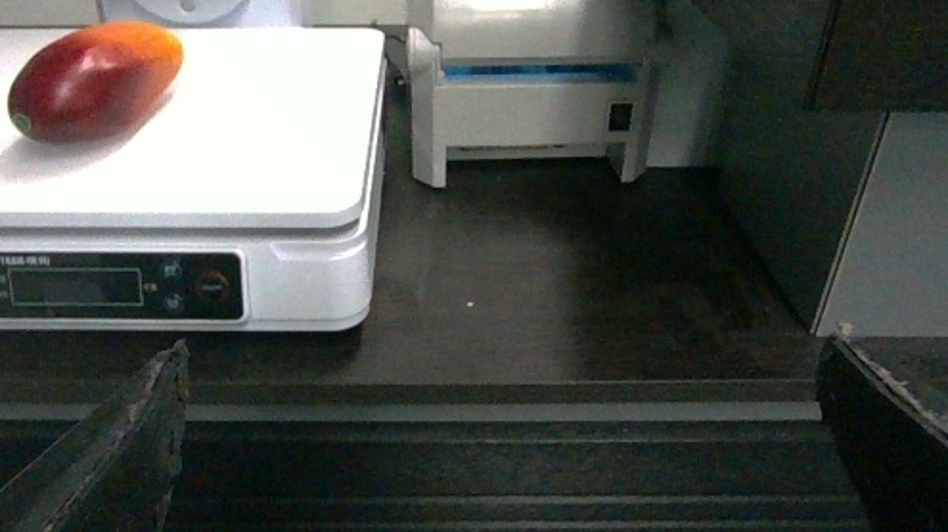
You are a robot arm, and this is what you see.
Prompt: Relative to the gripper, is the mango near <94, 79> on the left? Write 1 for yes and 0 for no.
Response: 1

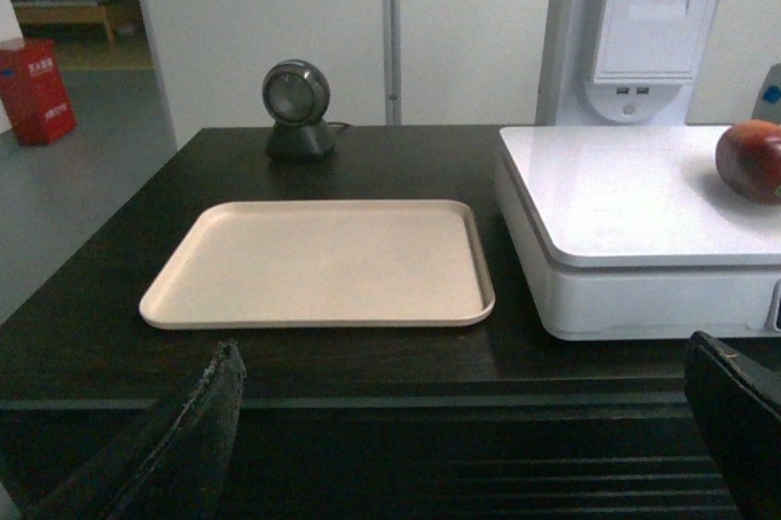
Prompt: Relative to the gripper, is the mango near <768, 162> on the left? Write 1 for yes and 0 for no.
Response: 0

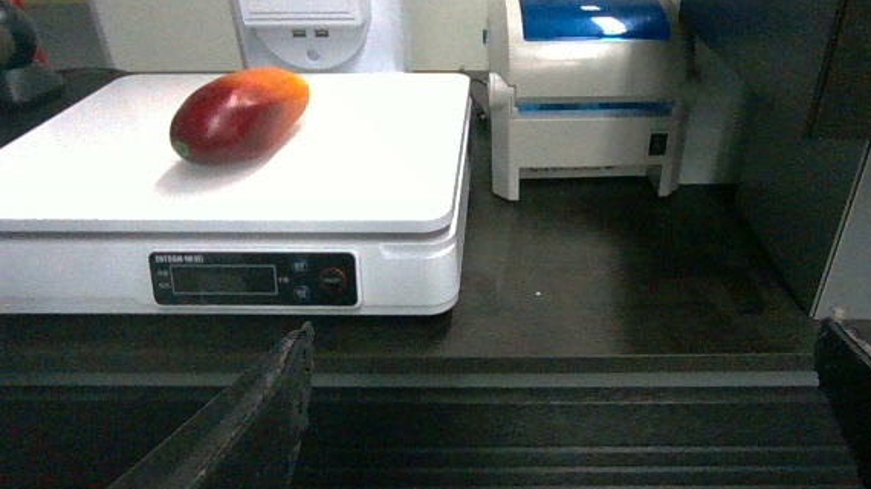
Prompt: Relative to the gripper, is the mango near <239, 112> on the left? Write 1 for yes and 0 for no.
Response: 1

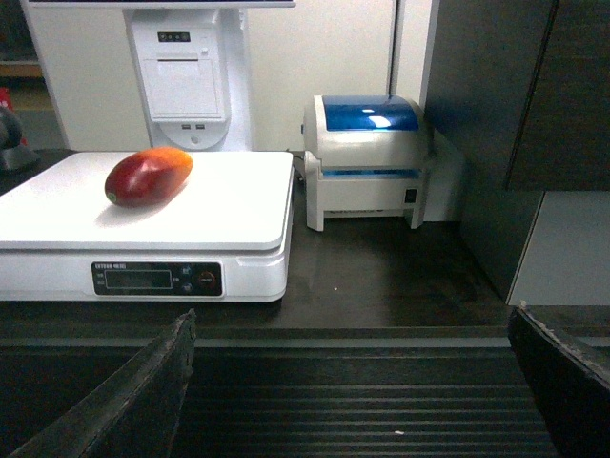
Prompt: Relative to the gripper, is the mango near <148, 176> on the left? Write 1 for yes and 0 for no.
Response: 1

